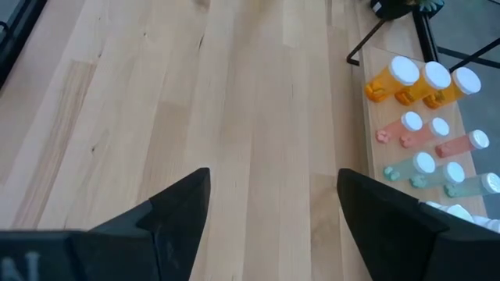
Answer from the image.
gripper opening for the white cap located at (403,69): 5 centimetres
camera depth of the white cap located at (403,69): 36 centimetres
